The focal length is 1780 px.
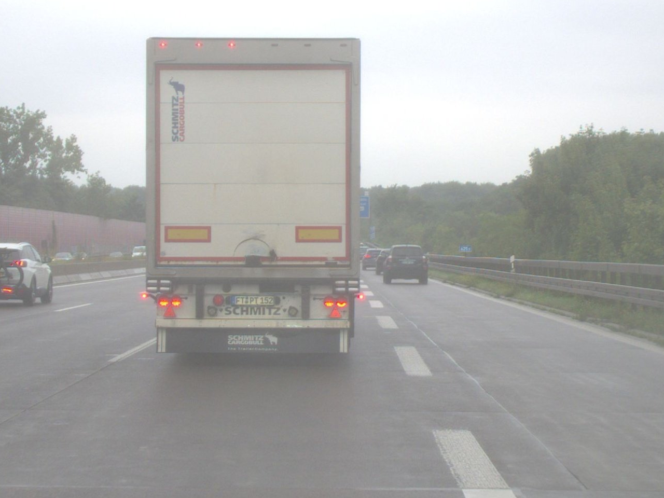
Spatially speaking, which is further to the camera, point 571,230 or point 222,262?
point 571,230

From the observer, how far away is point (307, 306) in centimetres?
2052

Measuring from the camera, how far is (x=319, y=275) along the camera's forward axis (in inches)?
807

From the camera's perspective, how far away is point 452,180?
67.2 feet

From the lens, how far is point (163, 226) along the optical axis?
808 inches

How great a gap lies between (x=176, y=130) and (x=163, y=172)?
0.51 metres

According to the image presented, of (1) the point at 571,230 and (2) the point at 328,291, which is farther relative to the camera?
(1) the point at 571,230

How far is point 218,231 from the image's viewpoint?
2053 centimetres

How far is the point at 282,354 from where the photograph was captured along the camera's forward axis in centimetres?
2050

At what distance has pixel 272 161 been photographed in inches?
808

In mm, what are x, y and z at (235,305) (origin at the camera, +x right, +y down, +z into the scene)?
(-1109, 646, 20467)

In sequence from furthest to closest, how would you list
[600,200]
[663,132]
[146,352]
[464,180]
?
[663,132], [600,200], [146,352], [464,180]

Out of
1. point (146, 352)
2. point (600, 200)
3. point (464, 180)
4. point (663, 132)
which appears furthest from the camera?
point (663, 132)

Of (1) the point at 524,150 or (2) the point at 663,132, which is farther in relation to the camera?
(2) the point at 663,132

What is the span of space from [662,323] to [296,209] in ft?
37.9

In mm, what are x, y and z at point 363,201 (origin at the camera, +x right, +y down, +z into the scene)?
(366, -547, 20479)

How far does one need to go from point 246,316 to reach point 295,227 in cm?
117

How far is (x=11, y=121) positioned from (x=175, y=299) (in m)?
2.75

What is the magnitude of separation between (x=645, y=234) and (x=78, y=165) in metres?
41.4

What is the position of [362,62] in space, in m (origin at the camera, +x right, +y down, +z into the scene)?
(0.36, -2.13, 20.48)

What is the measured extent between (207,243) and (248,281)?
637mm

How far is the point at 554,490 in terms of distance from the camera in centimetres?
1090

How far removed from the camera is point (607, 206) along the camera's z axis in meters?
69.9
